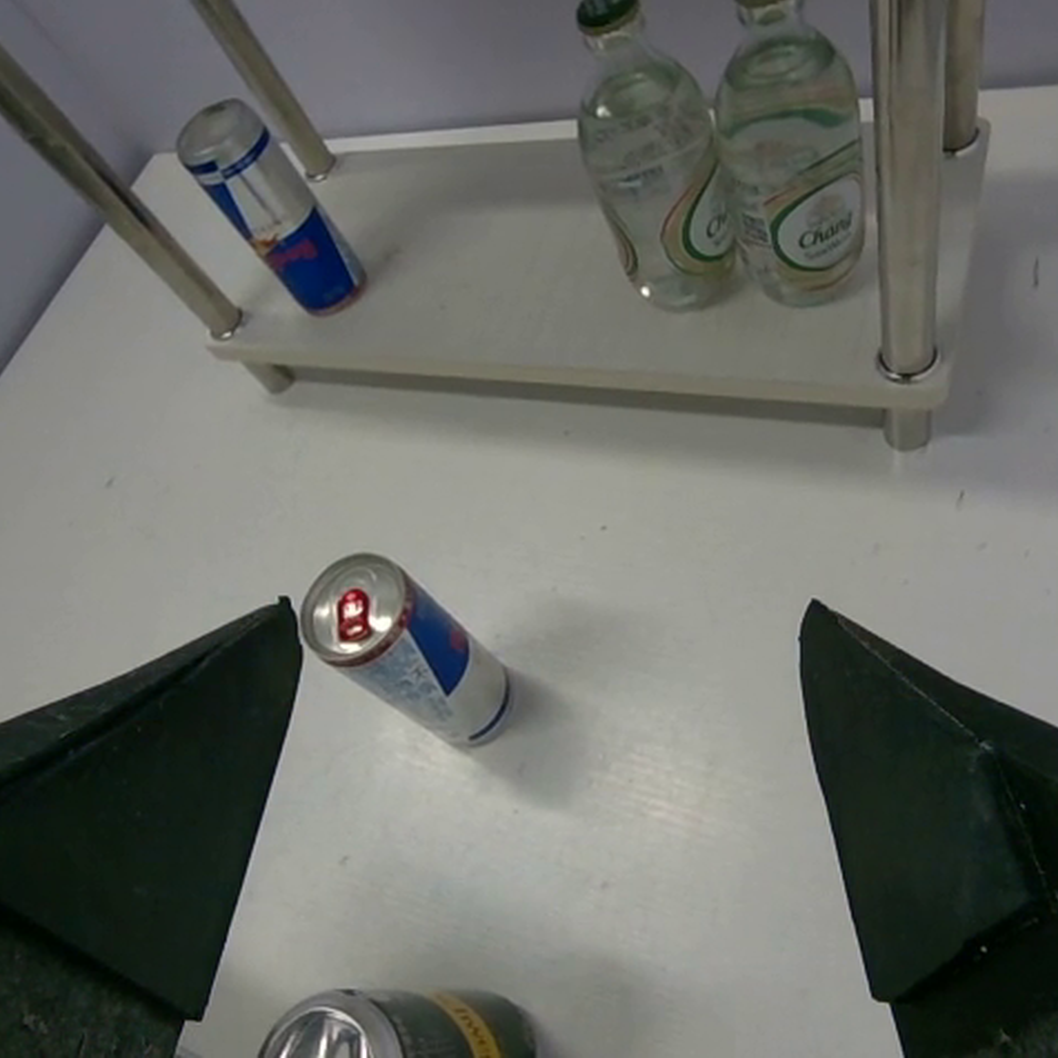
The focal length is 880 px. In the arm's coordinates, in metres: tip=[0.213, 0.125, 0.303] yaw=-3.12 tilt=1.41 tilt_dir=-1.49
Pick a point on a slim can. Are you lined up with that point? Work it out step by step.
Slim can: at (347, 1023)
Spot straight below the gripper: (784, 877)
Error right in the picture ≈ -0.123 m
Error up in the picture ≈ -0.059 m
Picture right, in the arm's axes = (cos(yaw), sin(yaw)) = (cos(-3.12), sin(-3.12)) = (-1.000, -0.022)
Picture up, in the arm's axes = (-sin(yaw), cos(yaw)) = (0.022, -1.000)
Move = error right · picture right + error up · picture up = -0.123 · (-1.000, -0.022) + (-0.059) · (0.022, -1.000) = (0.122, 0.062) m
New position = tip + move = (0.213, 0.125) + (0.122, 0.062) = (0.335, 0.187) m
Distance to move = √(0.122² + 0.062²) = 0.137 m
Lined up (within 0.02 m)? 0.137 ≥ 0.02, so no
